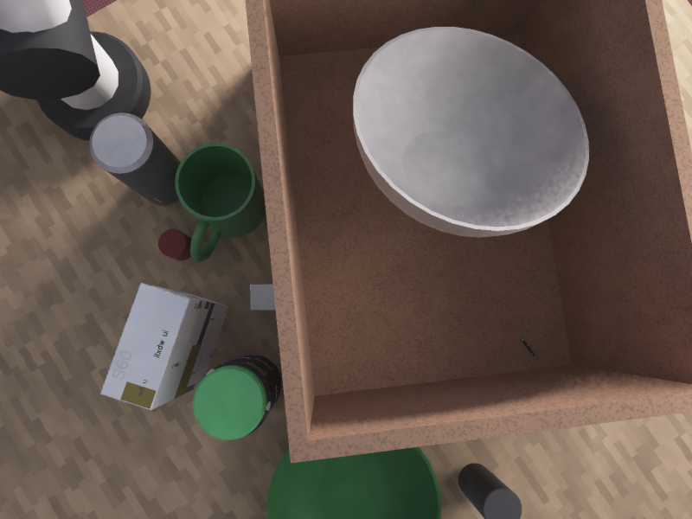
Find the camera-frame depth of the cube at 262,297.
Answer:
That's 55 cm.
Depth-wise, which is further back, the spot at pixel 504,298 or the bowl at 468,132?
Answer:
The more distant is the spot at pixel 504,298.
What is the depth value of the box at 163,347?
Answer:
About 40 cm.
